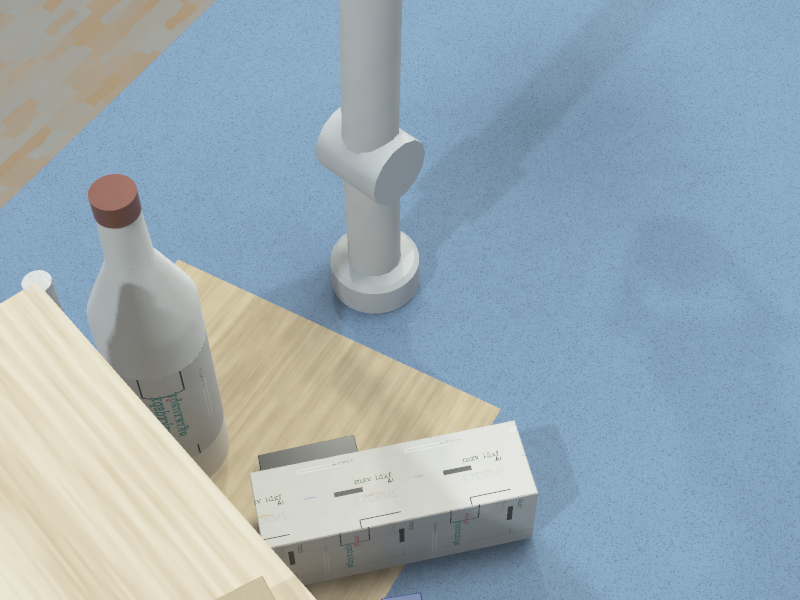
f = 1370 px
Operator: Is it the box at (397, 503) or the spot at pixel (131, 576) that's farther from the camera?
Robot: The box at (397, 503).
Operator: Need depth of the bottle at (154, 326) from the camera.
Robot: 900 millimetres.
Operator: am i right that the spot at pixel (67, 342) is further from camera than the spot at pixel (124, 43)
Robot: No.
Operator: I'd like the distance from the camera to the spot at pixel (505, 566).
Robot: 1013 millimetres.
Operator: Range to the spot at pixel (445, 330)?
Robot: 1143 millimetres.
Operator: The spot at pixel (363, 271) vs the spot at pixel (383, 480): is the first one nearer the camera?
Robot: No.
